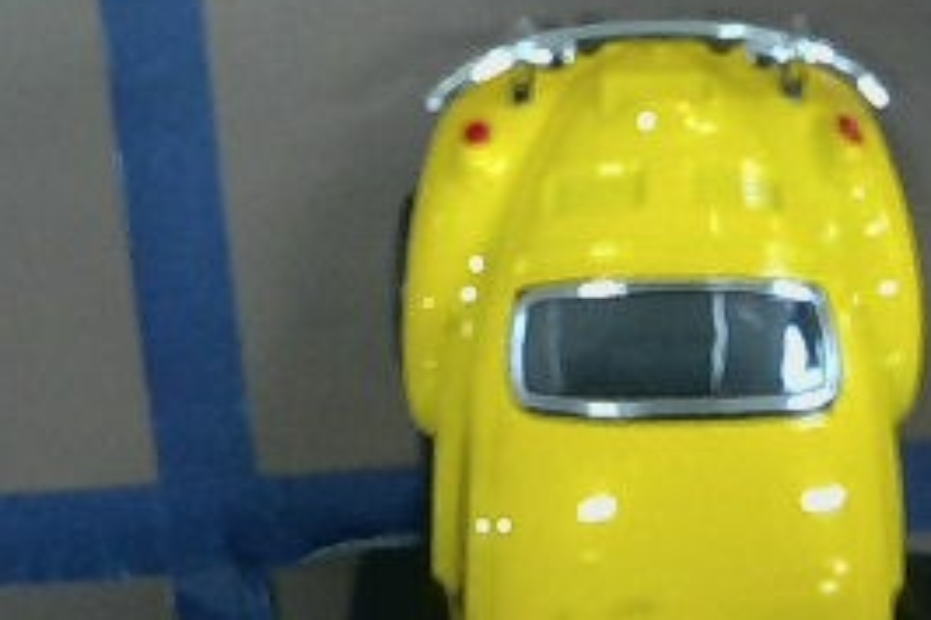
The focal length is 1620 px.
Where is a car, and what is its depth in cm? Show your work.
Location: (656, 288)
Edge pixels: (432, 462), (897, 462)
Size in pixels = 897 - 432 = 465 px
Real size ≈ 3.7 cm
Depth = focal length * real size / size in pixels = 1620 * 3.7 / 465 = 12.9 cm
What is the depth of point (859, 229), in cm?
13.6
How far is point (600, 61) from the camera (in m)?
0.141
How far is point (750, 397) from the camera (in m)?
0.127
